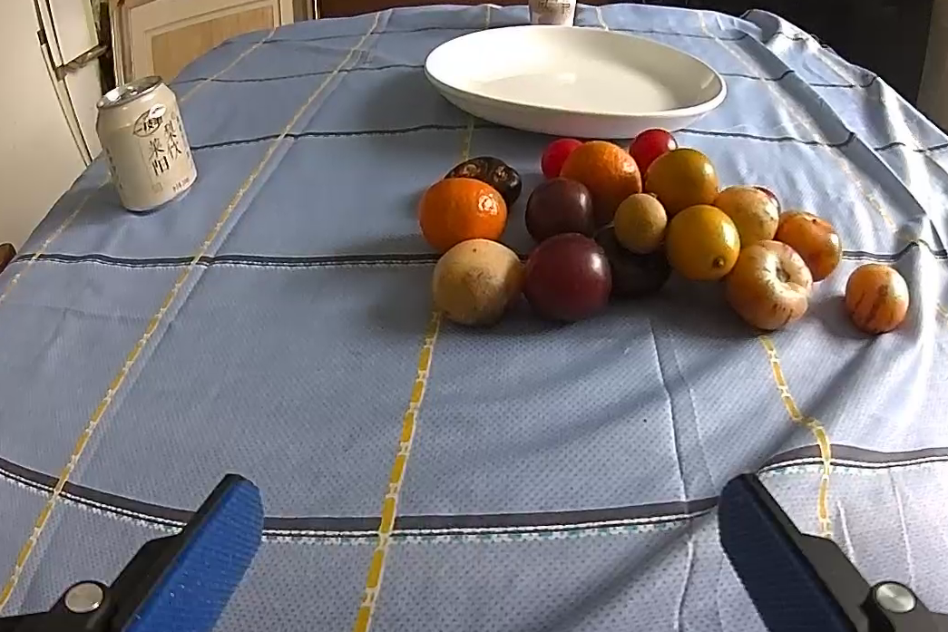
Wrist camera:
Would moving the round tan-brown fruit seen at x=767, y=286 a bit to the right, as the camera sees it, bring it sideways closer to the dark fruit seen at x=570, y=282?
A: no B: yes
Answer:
A
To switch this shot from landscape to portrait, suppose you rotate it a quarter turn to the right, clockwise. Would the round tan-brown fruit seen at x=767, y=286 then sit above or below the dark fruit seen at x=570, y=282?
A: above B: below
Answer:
B
